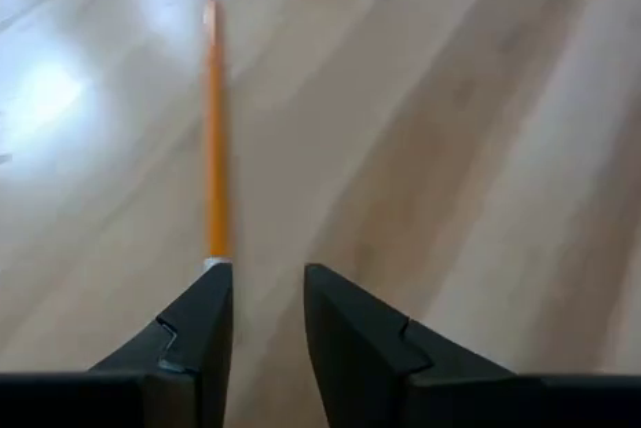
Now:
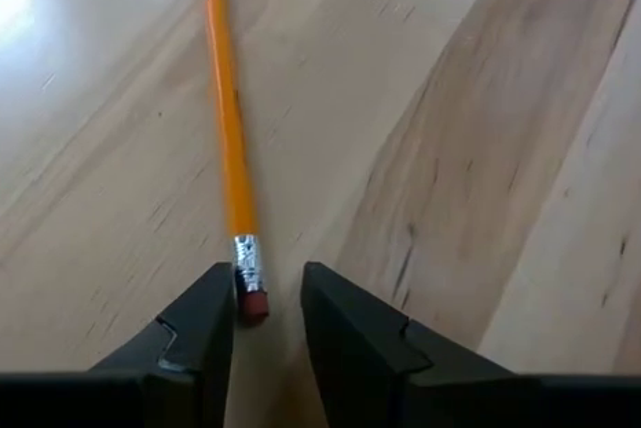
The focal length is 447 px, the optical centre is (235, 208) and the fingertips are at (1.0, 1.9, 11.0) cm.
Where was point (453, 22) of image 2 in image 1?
[397, 101]
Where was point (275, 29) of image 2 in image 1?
[260, 105]
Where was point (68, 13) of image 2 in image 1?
[110, 102]
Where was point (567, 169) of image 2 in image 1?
[485, 211]
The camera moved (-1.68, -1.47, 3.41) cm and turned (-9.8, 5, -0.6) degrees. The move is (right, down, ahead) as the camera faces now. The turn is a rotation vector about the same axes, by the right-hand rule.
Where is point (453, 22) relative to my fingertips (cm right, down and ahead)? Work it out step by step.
In image 1: (397, 101)
Lens distortion: small
Without the rotation = (397, 101) rotated by (9.8, -5, 0.6) degrees = (363, 22)
Disparity in x = 363 − 453 = -90 px
Pixels from centre = 363 − 235 = 128 px
Depth = (focal length × move right − pixels from centre × move ahead) / disparity = (447 × (-1.68) − 128 × 3.41) / (-90) = (-750.96 − 436.48) / (-90) = -1187.44 / (-90) = 13.2 cm
Right of the camera = (x − centre x) × depth / focal length = (453 − 235) × 13.2 / 447 = 6.4 cm
Down from the camera = (y − centre y) × depth / focal length = (22 − 208) × 13.2 / 447 = -5.5 cm
Offset = (right, down, depth) − fingertips = (6.4, -5.5, 13.2) − (1.0, 1.9, 11.0) = (5.4, -7.4, 2.2) cm
Would closing now pinch that exact spot? no
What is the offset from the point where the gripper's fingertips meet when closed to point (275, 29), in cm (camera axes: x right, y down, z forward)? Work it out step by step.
In image 1: (260, 105)
Lens distortion: small
Without the rotation = (260, 105) rotated by (9.8, -5, 0.6) degrees = (223, 21)
Disparity in x = 223 − 275 = -52 px
Pixels from centre = 223 − 235 = -12 px
Depth = (focal length × move right − pixels from centre × move ahead) / disparity = (447 × (-1.68) − (-12) × 3.41) / (-52) = (-750.96 − (-40.92)) / (-52) = -710.04 / (-52) = 13.7 cm
Right of the camera = (x − centre x) × depth / focal length = (275 − 235) × 13.7 / 447 = 1.2 cm
Down from the camera = (y − centre y) × depth / focal length = (29 − 208) × 13.7 / 447 = -5.5 cm
Offset = (right, down, depth) − fingertips = (1.2, -5.5, 13.7) − (1.0, 1.9, 11.0) = (0.2, -7.4, 2.7) cm
Would closing now pinch that exact spot? no
